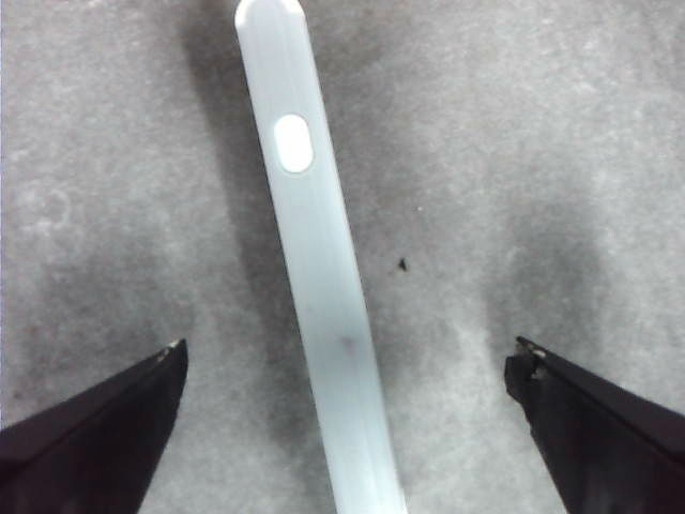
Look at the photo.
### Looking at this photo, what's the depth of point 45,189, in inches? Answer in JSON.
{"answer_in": 5.9}

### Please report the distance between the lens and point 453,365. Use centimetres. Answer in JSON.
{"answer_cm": 14.8}

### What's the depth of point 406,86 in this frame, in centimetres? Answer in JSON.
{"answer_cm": 15.8}

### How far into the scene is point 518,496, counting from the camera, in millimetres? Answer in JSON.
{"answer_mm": 145}

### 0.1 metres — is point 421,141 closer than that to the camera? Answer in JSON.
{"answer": false}

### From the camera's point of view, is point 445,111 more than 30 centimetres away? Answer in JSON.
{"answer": false}

